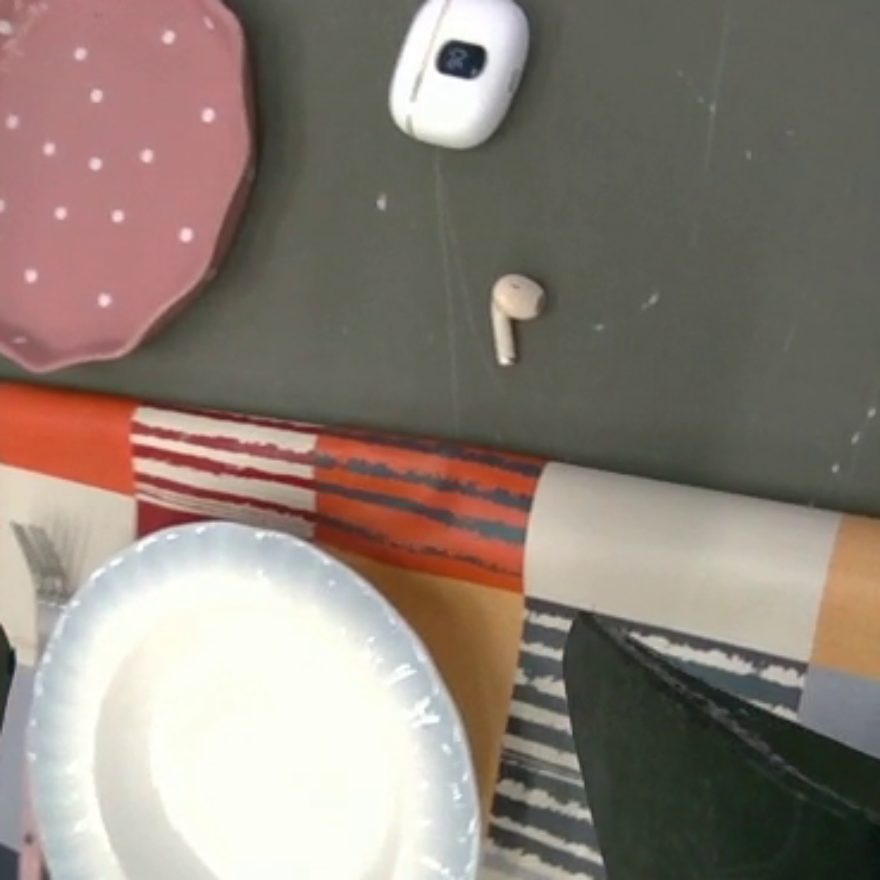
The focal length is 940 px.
How far must the jaws travel forward to reach the level of the closed white case at 459,65, in cm? No need to be exact. -> 25 cm in the pointing direction.
Do we move right or left to line up with the closed white case at 459,65? -> I'd say right.
